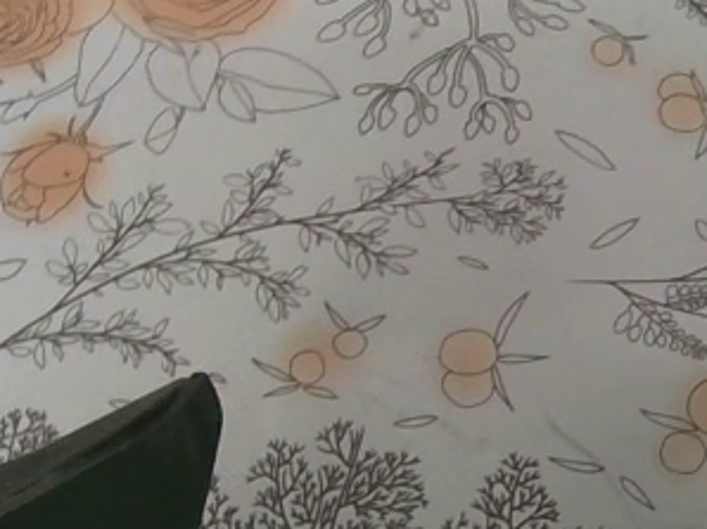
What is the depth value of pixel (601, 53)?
0.190 metres
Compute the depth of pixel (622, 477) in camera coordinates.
0.164 metres
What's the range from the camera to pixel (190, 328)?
0.186 metres
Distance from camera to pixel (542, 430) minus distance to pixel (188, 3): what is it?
-0.039 metres
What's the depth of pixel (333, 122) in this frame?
0.195 metres
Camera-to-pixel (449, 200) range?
0.186 metres
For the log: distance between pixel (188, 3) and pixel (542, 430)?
0.117 metres
